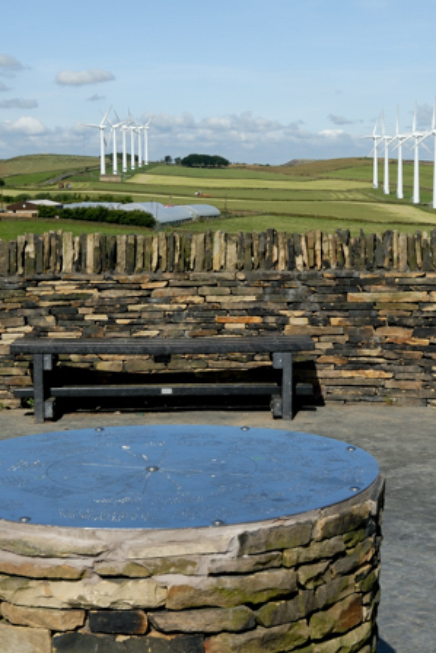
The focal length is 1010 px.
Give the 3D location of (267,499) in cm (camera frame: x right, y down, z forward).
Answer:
(19, 66, 387)

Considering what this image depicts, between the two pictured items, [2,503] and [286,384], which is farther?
[286,384]

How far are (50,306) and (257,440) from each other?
7.90 metres

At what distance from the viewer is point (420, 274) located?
480 inches

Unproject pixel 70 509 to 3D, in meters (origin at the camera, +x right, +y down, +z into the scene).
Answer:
(-0.55, 0.68, 3.77)

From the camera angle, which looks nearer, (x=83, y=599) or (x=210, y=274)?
(x=83, y=599)

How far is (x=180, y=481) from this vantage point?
4.16 meters

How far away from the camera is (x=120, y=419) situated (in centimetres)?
1170

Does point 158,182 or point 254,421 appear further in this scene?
point 158,182

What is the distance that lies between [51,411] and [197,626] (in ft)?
27.4

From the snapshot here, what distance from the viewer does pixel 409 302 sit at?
12.2 meters

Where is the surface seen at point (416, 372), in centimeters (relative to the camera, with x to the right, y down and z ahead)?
(244, 57, 1229)

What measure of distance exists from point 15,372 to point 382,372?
14.7 feet

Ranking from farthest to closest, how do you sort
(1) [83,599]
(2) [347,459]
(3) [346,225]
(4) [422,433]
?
(3) [346,225], (4) [422,433], (2) [347,459], (1) [83,599]

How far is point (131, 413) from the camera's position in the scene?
12168 millimetres

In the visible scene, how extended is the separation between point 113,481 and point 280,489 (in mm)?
699

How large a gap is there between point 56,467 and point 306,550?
128cm

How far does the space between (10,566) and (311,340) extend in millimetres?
8180

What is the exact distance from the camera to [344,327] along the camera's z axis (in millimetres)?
12356

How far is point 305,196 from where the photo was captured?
194 ft

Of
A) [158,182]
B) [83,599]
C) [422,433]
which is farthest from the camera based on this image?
[158,182]

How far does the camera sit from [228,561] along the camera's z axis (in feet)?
11.5

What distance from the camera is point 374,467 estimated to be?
4314mm
